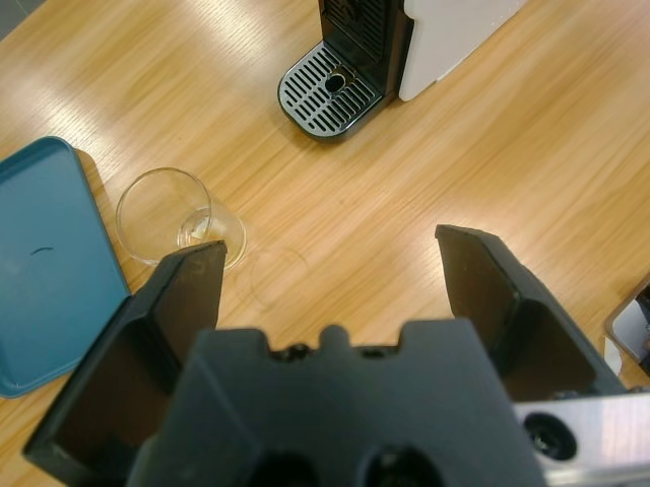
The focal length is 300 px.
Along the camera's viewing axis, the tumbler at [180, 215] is 29.5 cm out.
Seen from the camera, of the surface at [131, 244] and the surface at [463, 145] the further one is the surface at [463, 145].
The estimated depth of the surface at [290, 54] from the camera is 30.8 cm.
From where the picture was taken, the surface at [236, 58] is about 31.1 cm away.
